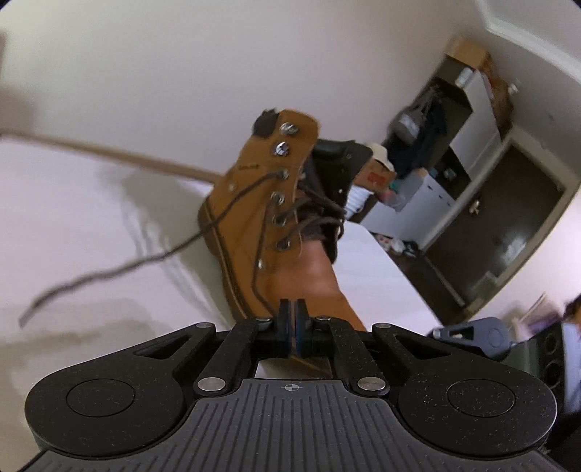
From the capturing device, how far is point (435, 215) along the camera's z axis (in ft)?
9.54

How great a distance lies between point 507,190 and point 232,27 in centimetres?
345.2

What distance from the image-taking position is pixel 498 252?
2.69 metres

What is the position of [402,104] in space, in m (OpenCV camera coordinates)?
(0.949, -1.144, 1.968)

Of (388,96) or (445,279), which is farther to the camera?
(445,279)

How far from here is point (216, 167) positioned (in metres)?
1.71

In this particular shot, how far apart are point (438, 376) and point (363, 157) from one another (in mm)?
264

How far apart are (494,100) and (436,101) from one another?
713 millimetres

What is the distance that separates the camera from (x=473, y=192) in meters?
2.94

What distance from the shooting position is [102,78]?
965 mm

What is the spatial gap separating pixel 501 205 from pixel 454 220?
710 mm

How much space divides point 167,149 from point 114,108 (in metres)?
0.44

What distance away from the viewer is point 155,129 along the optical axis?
1.33 meters

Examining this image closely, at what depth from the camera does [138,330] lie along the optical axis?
0.618ft

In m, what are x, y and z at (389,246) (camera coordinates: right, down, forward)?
(1.018, 0.070, 2.682)

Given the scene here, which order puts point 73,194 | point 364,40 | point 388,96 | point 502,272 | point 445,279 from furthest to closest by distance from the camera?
point 445,279 → point 502,272 → point 388,96 → point 364,40 → point 73,194

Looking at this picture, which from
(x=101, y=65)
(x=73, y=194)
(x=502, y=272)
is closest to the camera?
(x=73, y=194)

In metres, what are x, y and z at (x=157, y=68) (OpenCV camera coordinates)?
(-0.690, -0.890, 1.089)

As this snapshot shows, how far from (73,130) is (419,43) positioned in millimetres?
2454

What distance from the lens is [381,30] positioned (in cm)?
139.2

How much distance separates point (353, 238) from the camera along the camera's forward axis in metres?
0.57

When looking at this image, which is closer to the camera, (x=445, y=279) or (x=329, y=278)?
(x=329, y=278)

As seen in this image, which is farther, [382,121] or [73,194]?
[382,121]
